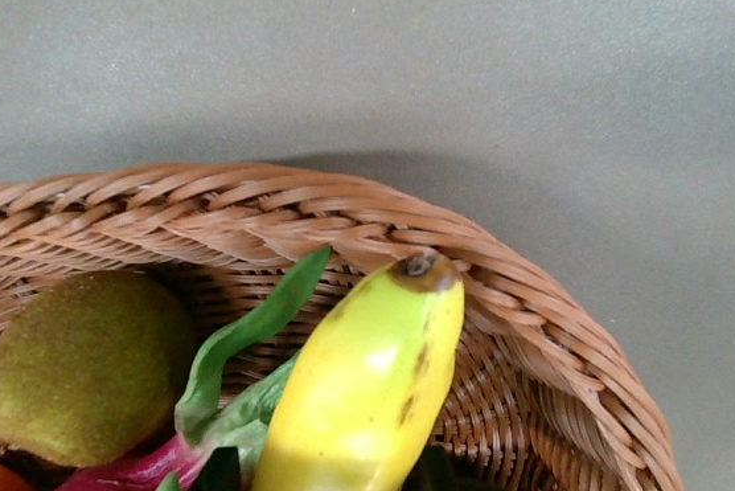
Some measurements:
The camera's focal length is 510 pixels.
Grasp planning: width of the brown-green kiwi at (85, 372) in cm? Just the number.
Answer: 5.5
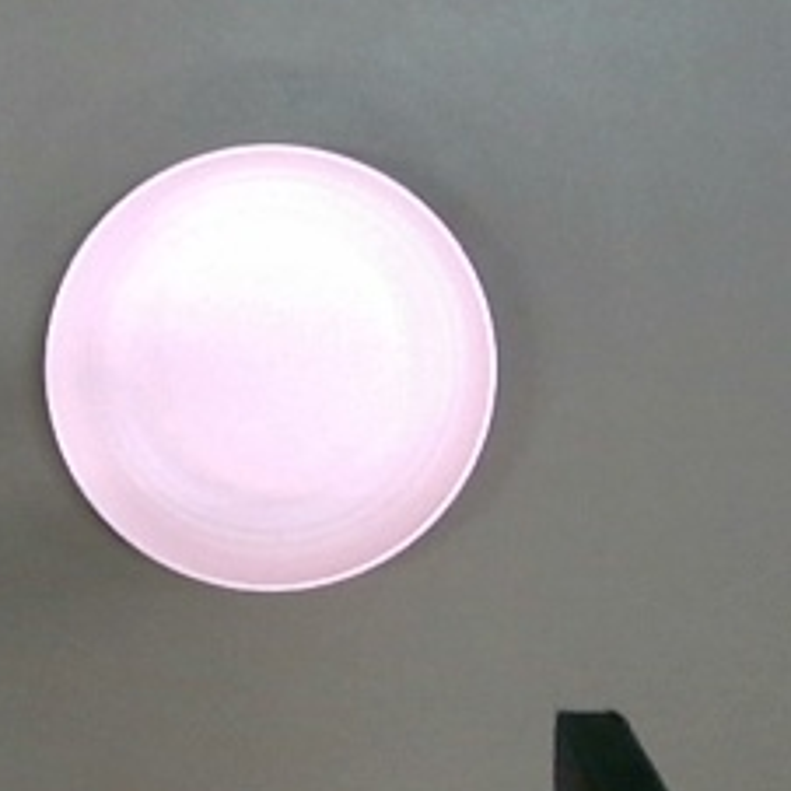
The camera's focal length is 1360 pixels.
Grasp planning: width of the pink plate at (274, 330) in cm? Just the number.
Answer: 19.7
